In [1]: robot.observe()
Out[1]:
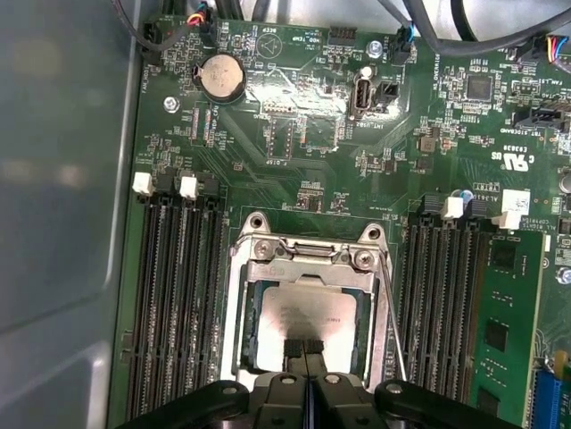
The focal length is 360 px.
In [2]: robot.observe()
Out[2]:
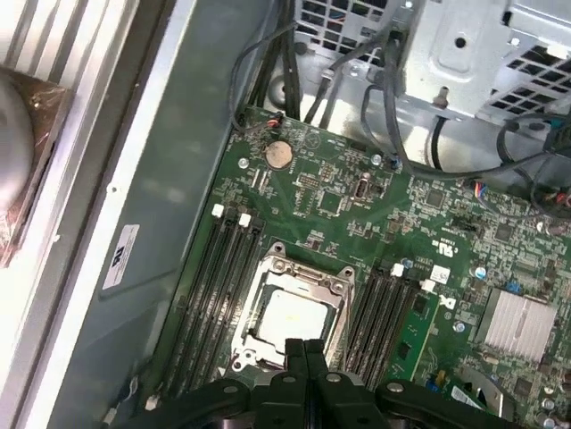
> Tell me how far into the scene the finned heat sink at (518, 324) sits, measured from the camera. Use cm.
Roughly 25.5 cm
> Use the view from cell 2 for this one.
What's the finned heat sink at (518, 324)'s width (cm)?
Roughly 4.5 cm
